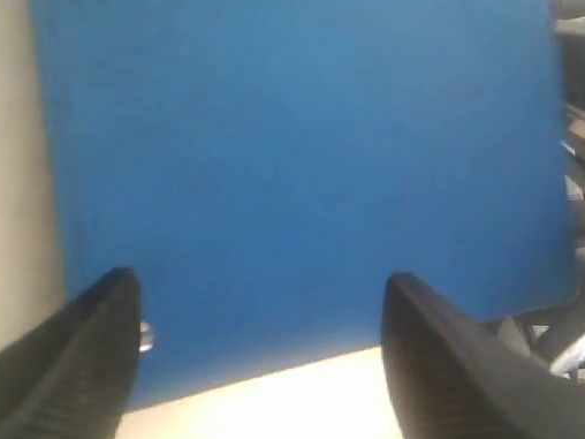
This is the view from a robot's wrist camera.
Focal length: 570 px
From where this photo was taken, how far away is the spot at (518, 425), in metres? 0.069 m
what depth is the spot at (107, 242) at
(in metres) 0.153 m
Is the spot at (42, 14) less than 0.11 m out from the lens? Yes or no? No
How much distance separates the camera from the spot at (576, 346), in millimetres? 206 mm
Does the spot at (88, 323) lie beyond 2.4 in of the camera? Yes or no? Yes
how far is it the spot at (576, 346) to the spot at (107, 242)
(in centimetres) 16.3 cm
